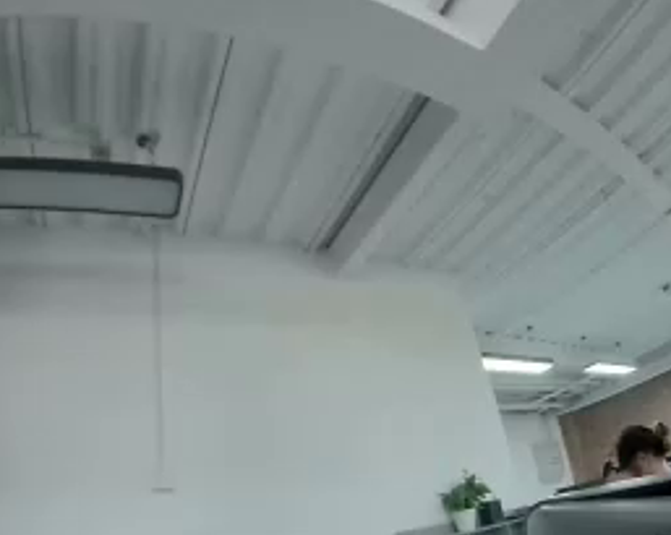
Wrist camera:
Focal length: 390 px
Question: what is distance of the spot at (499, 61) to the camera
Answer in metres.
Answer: 1.457 metres

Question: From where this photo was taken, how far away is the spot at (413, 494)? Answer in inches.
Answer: 67.4 inches

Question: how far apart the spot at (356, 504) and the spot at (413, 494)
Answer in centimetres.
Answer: 33.8 centimetres

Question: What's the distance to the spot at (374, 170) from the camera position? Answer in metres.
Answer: 2.034 metres

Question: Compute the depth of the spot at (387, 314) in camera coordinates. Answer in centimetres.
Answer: 238.3 centimetres

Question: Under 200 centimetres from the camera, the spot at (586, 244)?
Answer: no

